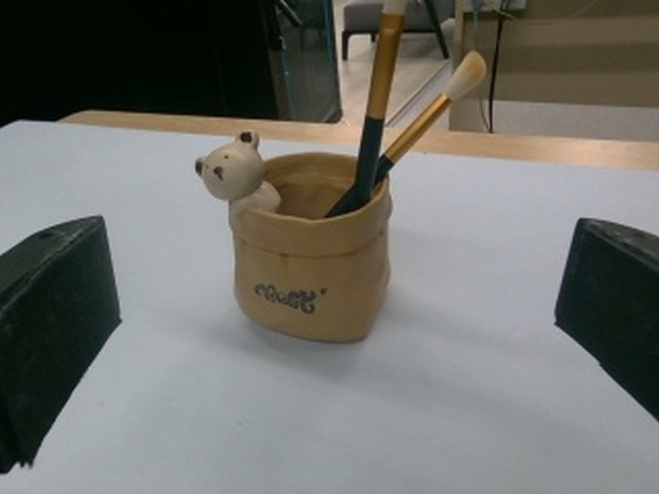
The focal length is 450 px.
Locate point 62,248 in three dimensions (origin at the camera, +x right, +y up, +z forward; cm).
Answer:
(-4.5, 0.0, 7.4)

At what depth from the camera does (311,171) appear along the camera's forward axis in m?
0.24

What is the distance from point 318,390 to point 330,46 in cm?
216.6

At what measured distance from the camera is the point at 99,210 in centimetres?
37.9

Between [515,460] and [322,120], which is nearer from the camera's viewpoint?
[515,460]

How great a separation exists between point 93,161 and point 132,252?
0.21 meters

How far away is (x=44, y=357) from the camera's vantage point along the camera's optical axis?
67mm

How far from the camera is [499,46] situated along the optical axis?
53.04 inches

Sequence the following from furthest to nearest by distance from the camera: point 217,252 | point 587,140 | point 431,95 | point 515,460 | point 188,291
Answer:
point 431,95, point 587,140, point 217,252, point 188,291, point 515,460

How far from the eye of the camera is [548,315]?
23.2 centimetres

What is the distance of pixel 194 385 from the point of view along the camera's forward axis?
218 mm

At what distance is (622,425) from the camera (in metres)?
0.18

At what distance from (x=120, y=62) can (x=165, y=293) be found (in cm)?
147.0

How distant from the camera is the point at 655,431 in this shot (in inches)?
6.95

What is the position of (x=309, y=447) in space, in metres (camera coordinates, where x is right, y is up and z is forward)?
(-0.008, -0.084, 0.186)

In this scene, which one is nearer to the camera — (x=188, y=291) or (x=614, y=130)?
(x=188, y=291)

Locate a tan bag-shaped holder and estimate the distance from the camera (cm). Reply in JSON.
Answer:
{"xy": [314, 252], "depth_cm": 19.6}

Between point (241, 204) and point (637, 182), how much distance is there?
29.0cm
